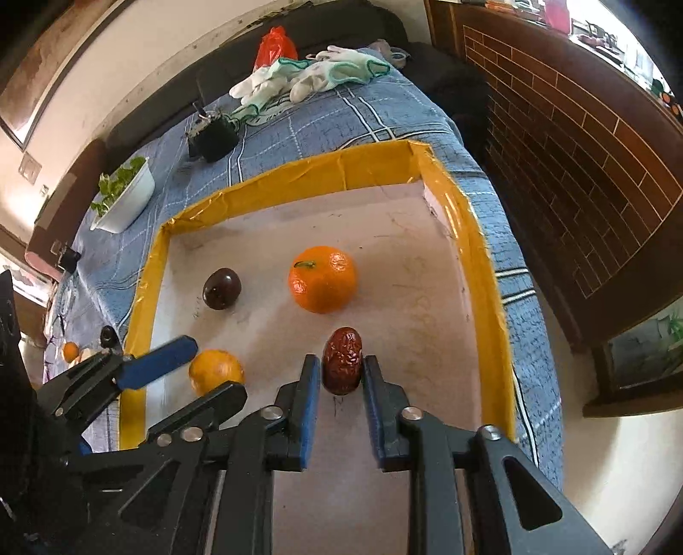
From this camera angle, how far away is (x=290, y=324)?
15.8cm

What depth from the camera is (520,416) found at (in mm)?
102

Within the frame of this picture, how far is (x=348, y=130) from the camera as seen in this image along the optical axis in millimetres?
212

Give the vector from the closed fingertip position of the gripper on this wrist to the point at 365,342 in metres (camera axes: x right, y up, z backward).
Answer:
(0.014, 0.011, -0.011)

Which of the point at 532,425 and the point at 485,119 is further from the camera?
the point at 485,119

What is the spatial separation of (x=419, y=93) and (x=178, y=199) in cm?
33.9

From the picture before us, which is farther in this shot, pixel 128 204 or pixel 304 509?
pixel 128 204

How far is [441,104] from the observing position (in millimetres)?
731

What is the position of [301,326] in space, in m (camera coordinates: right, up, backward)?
(-0.021, -0.019, -0.156)

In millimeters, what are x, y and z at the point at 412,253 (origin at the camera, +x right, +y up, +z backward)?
(45, 25, -150)

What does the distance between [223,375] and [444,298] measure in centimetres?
13.0

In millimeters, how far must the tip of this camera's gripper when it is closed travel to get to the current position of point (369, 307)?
38

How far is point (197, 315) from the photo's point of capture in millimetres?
188

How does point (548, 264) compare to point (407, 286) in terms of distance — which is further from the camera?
point (548, 264)

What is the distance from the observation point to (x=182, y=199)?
27.9 cm

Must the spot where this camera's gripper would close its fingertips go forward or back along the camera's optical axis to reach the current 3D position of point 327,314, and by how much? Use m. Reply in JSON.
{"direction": "forward", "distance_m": 0.024}

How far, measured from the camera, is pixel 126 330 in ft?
0.678

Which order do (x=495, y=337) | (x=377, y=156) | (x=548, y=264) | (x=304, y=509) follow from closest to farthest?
(x=495, y=337), (x=304, y=509), (x=377, y=156), (x=548, y=264)

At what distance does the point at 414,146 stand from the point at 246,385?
0.179m

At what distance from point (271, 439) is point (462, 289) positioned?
0.117 meters

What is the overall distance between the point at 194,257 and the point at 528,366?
0.269 meters

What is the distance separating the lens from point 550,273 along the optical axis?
2.291ft

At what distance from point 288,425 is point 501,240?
0.541 feet

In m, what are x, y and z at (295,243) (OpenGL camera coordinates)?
(-0.030, 0.036, -0.180)

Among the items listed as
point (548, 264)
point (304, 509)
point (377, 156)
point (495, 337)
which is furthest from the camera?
point (548, 264)

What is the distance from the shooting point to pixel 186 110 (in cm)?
100.6

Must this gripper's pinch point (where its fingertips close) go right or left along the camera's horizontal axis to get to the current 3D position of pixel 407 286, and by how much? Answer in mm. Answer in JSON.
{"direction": "right", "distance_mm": 38}
